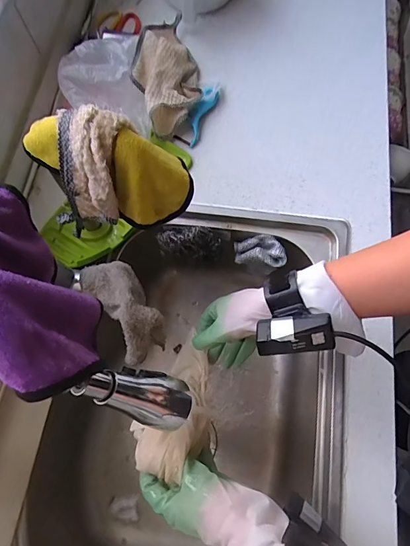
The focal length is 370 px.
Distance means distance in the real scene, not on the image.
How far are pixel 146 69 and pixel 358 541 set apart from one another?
2.292ft

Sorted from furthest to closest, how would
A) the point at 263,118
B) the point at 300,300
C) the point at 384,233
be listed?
1. the point at 263,118
2. the point at 384,233
3. the point at 300,300

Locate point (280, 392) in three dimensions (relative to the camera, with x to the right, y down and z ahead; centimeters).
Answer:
(13.6, 21.7, 67.3)

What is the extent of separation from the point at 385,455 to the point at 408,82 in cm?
106.4

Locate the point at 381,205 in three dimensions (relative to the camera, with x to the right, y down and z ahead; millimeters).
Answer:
(274, -105, 575)

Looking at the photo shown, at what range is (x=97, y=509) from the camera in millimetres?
618

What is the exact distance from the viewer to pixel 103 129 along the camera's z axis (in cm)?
31.7

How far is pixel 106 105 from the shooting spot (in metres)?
0.56

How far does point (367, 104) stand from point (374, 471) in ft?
1.91

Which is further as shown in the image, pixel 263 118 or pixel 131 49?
pixel 263 118

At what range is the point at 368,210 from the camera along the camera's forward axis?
57.5cm

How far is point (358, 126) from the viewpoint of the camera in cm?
63.3

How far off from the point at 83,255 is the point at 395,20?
115.1 centimetres

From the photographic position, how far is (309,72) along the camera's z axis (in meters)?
0.69

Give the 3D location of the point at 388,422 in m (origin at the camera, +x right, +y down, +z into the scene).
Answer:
(0.232, 0.190, 0.469)

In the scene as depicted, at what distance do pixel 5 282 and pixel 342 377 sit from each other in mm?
426

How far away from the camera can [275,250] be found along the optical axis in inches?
22.03

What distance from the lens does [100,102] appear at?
56.3 cm

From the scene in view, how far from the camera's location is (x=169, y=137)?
61.8 centimetres

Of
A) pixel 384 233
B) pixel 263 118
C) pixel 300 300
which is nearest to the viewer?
pixel 300 300

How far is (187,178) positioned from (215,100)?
0.33 m

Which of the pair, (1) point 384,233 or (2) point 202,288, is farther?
(2) point 202,288
